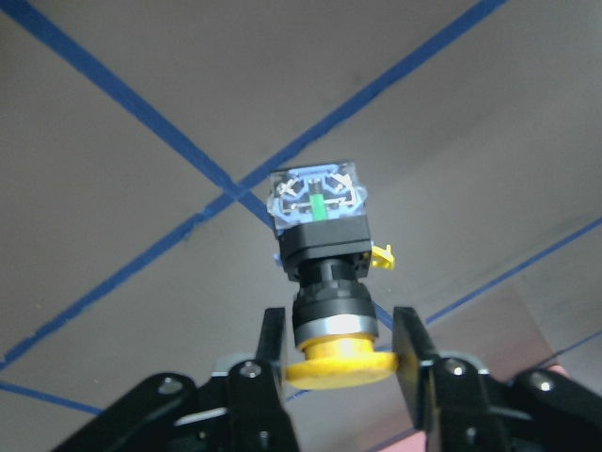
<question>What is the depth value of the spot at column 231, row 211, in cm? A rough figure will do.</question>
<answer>27 cm.</answer>
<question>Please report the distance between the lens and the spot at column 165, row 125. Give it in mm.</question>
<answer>223 mm.</answer>
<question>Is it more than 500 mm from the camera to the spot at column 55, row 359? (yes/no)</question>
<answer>No.</answer>
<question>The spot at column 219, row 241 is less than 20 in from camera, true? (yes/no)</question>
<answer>Yes.</answer>
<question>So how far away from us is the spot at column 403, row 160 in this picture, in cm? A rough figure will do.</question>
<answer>27 cm.</answer>
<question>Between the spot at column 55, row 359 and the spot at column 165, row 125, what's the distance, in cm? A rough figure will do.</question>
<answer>21 cm.</answer>
